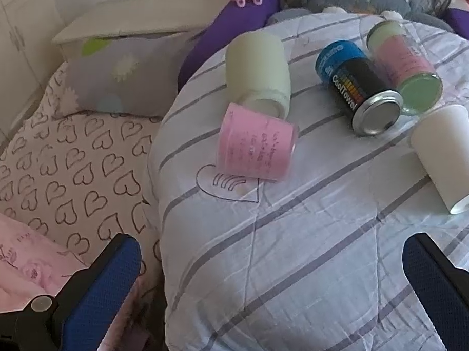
If the image is rotated 180 degrees, which side of the pink cup near <256, 144> does the pink-and-green can near <407, 67> end up on: left or right?
Answer: left
Reading the objects left to right like words in a sentence, does the pink cup near <256, 144> come after or before the black CoolTowel can near <361, 90>?
Answer: before
If the photo were cut along a vertical line running between the pale green cup near <258, 75> and the pink-and-green can near <407, 67>, which piece would hold the pale green cup near <258, 75>, the right or left one?
Answer: left
A hand sweeping in sideways from the right side of the frame would come level with which one first, the pale green cup near <258, 75> or the black CoolTowel can near <361, 90>?
Answer: the black CoolTowel can
